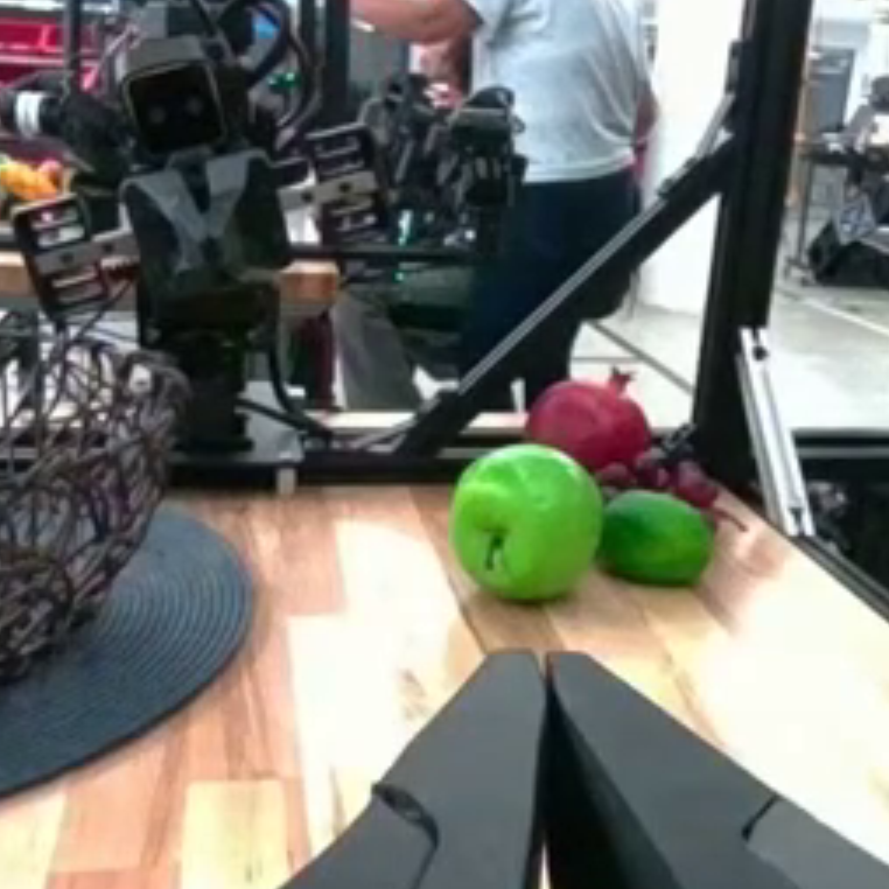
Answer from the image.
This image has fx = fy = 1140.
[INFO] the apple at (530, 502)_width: 7.5 cm.
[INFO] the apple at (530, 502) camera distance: 56.8 cm.
